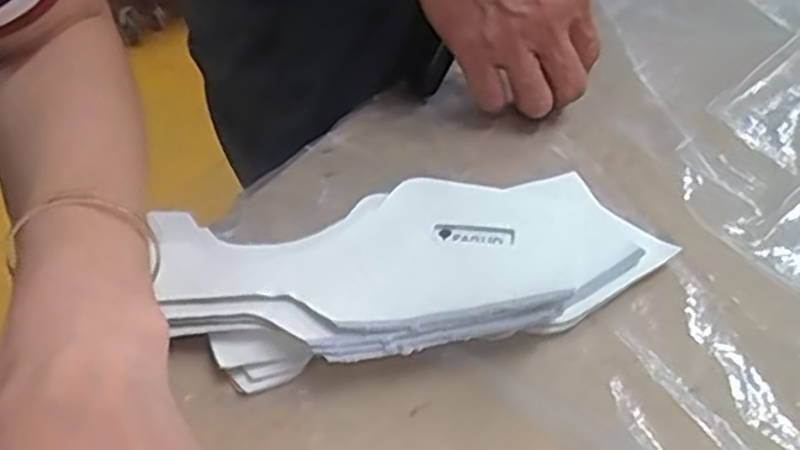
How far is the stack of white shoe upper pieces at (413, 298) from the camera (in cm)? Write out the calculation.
Opposite edges: (164, 317), (680, 250)
Actual size ≈ 22.3 cm
Size in pixels = √((680 - 164)² + (317 - 250)²) = 520 px
Focal length ≈ 780 px
Depth = focal length · actual size / size in pixels = 780 · 22.3 / 520 = 33.5 cm
